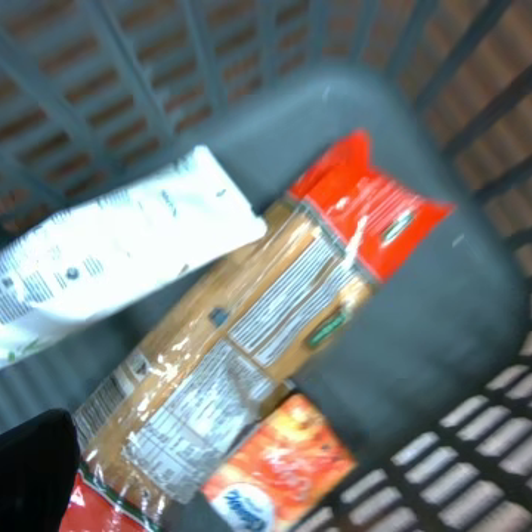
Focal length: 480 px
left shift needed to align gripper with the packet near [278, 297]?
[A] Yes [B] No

[A] Yes

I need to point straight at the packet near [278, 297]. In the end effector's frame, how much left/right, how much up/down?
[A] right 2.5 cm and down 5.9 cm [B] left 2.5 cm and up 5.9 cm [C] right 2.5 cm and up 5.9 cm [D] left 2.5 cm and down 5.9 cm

[D] left 2.5 cm and down 5.9 cm

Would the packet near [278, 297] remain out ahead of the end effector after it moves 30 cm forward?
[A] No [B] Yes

[A] No

